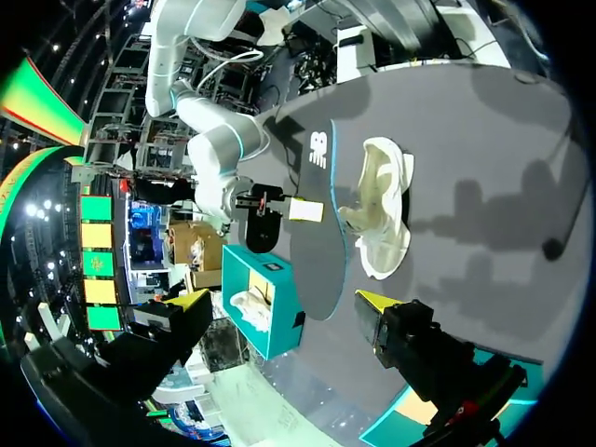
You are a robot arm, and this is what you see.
**Question:** Tell me which of the spot at 236,237 and the spot at 402,177 sits nearer to the lens.
**Answer:** spot at 402,177

**Question:** Give the depth of the spot at 325,114 relative to the camera. I need it in mm. Number only.
**Answer:** 542

**Question:** Let me know the depth of the spot at 208,364. I need it in mm. Number only.
**Answer:** 2009

**Question:** The spot at 228,95 — depth, in mm? Number only.
**Answer:** 2067

**Question:** Is the camera closer to the spot at 198,296 than to the spot at 289,381? Answer yes or no.
**Answer:** yes

**Question:** The spot at 289,381 and the spot at 236,237: distance, in mm? Number only.
**Answer:** 1988

